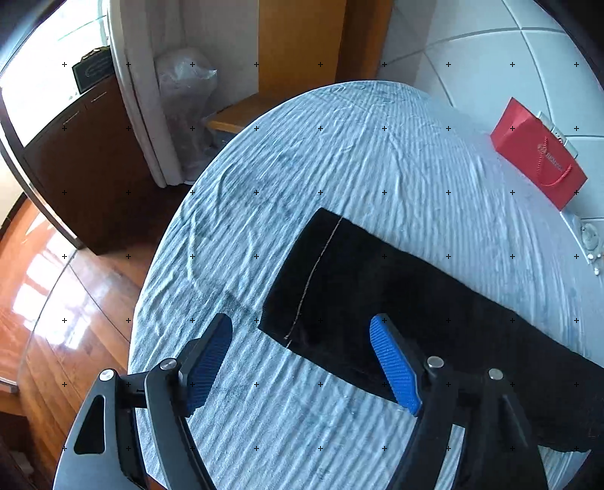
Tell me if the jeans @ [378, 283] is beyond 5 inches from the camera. Yes
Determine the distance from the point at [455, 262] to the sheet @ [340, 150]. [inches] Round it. 7 inches
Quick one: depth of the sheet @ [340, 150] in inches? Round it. 10 inches
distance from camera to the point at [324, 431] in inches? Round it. 5 inches
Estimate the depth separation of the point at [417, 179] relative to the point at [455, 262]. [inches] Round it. 2 inches
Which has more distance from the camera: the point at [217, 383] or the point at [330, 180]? The point at [330, 180]
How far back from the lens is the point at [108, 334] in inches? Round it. 31 inches
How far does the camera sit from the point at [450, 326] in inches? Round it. 6 inches
